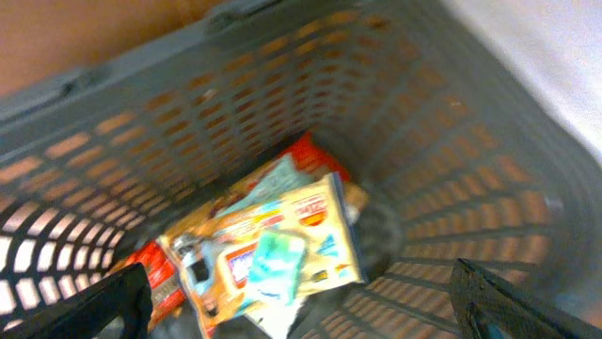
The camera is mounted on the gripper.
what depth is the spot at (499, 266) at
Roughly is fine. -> Approximately 0.24 metres
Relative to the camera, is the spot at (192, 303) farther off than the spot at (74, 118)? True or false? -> True
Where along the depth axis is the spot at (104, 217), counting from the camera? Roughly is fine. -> Approximately 0.32 metres
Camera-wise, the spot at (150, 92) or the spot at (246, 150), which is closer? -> The spot at (150, 92)
